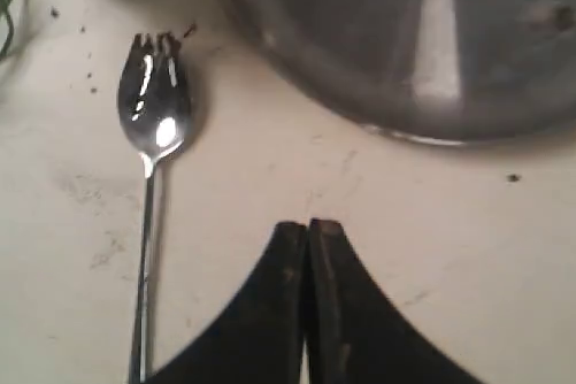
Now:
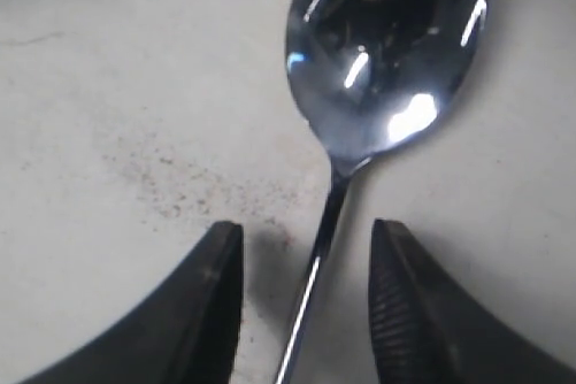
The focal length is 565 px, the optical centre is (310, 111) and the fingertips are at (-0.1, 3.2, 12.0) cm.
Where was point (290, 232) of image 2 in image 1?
[138, 200]
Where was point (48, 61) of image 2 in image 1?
[26, 141]
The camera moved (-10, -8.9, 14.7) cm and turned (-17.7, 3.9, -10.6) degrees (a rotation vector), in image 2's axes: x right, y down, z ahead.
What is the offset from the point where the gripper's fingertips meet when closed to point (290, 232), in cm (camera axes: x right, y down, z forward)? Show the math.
Same point in image 1: (138, 200)
Lens distortion: small
With the camera's turn undone = (138, 200) rotated by (17.7, -3.9, 10.6) degrees = (96, -13)
Shift in y = -13 - 232 = -245 px
Pixels from centre = -13 - 111 = -124 px
Depth = (focal length * move down - pixels from centre * move ahead) / shift = (565 * (-8.9) - (-124) * 14.7) / (-245) = (-5028.5 - (-1822.8)) / (-245) = -3205.7 / (-245) = 13.1 cm
Right of the camera = (x - centre x) * depth / focal length = (290 - 310) * 13.1 / 565 = -0.5 cm
Down from the camera = (y - centre y) * depth / focal length = (232 - 111) * 13.1 / 565 = 2.8 cm
Offset = (right, down, depth) - fingertips = (-0.5, 2.8, 13.1) - (-0.1, 3.2, 12.0) = (-0.4, -0.4, 1.1) cm
Would closing now pinch that exact spot? maybe
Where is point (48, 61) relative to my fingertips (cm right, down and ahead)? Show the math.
Same point in image 1: (26, 141)
Lens distortion: small
With the camera's turn undone = (26, 141) rotated by (17.7, -3.9, 10.6) degrees = (-23, -101)
Shift in y = -101 - 61 = -162 px
Pixels from centre = -101 - 111 = -212 px
Depth = (focal length * move down - pixels from centre * move ahead) / shift = (565 * (-8.9) - (-212) * 14.7) / (-162) = (-5028.5 - (-3116.4)) / (-162) = -1912.1 / (-162) = 11.8 cm
Right of the camera = (x - centre x) * depth / focal length = (48 - 310) * 11.8 / 565 = -5.5 cm
Down from the camera = (y - centre y) * depth / focal length = (61 - 111) * 11.8 / 565 = -1.0 cm
Offset = (right, down, depth) - fingertips = (-5.5, -1.0, 11.8) - (-0.1, 3.2, 12.0) = (-5.4, -4.2, -0.2) cm
Would closing now pinch that exact spot? no
